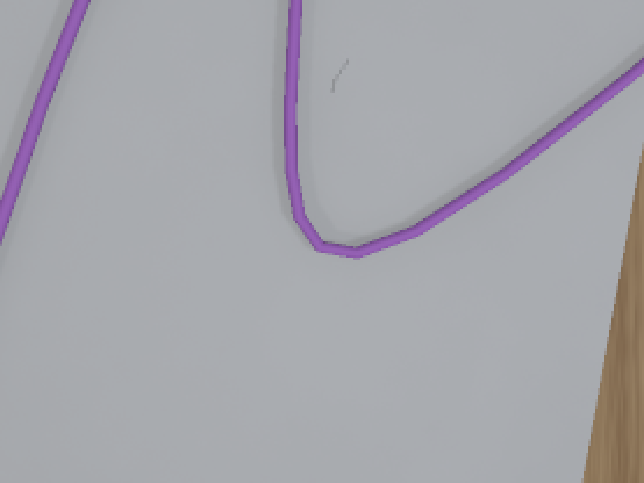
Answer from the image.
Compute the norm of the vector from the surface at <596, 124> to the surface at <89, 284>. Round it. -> 15 centimetres
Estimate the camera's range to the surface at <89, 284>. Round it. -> 21 centimetres
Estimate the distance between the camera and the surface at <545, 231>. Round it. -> 22 centimetres
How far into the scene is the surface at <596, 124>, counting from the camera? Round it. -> 21 centimetres
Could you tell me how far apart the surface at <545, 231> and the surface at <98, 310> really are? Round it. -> 13 centimetres
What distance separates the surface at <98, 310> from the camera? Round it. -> 21 centimetres
